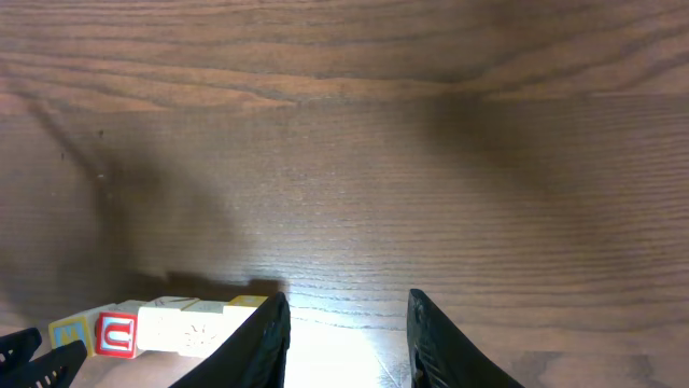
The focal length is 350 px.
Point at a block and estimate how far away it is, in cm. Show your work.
Position in the image: (70, 329)
Endpoints: (80, 312), (90, 354)
Size in pixels = √((90 − 80)² + (354 − 312)²) = 43 px
True size ≈ 3.0 cm
Distance from the camera = focal length × true size / size in pixels = 350 × 3.0 / 43 = 24.4 cm
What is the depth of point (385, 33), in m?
0.264
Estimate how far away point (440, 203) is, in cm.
25.5
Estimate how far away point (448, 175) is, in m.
0.255
